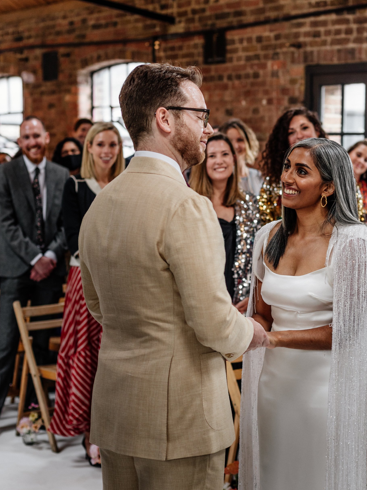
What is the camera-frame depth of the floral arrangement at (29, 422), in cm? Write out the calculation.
Edge pixels: (39, 409), (23, 441)
Real size across the view ≈ 22.4 cm
Size in pixels = sqrt((39 - 23)^2 + (441 - 409)^2) = 36 px
Focal length ≈ 710 px
Depth = focal length * real size / size in pixels = 710 * 22.4 / 36 = 441.8 cm
